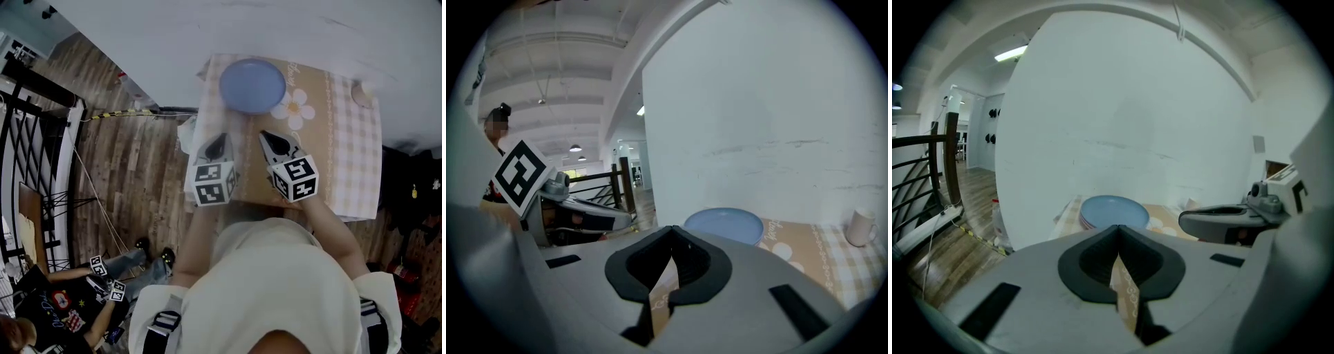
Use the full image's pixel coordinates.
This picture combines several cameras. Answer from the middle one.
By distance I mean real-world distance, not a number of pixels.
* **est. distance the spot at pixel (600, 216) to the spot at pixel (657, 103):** 87.0 cm.
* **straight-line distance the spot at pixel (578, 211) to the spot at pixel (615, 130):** 309.4 cm.
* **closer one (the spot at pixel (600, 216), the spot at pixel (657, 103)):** The spot at pixel (600, 216).
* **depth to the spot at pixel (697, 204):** 57.6 cm.
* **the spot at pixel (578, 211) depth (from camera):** 9.6 cm.
